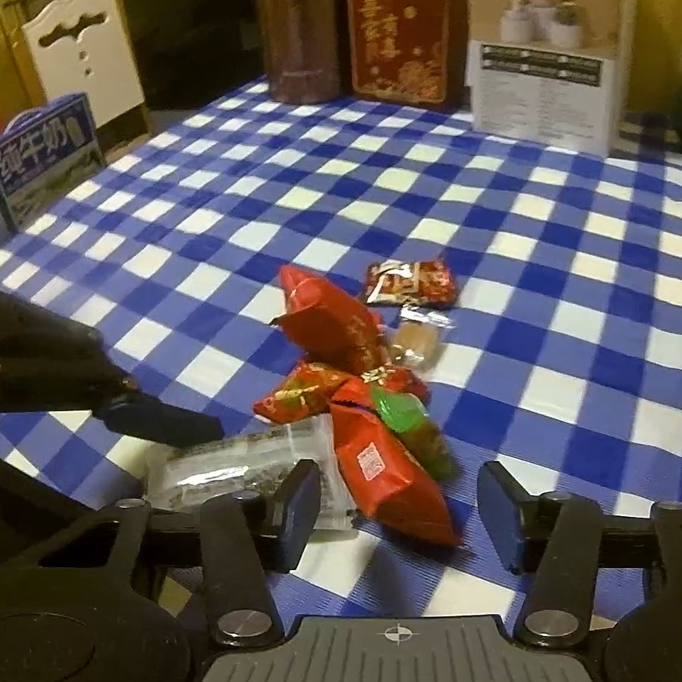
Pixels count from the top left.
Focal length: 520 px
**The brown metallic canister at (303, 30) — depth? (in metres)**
Somewhere near 0.48 m.

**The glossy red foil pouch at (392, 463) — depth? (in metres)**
Somewhere near 0.17 m.

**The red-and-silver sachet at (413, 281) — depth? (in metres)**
Somewhere near 0.30 m.

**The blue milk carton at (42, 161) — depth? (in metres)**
Somewhere near 0.70 m.

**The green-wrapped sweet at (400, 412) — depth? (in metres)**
Somewhere near 0.18 m.

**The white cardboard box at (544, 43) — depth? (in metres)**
Somewhere near 0.38 m.

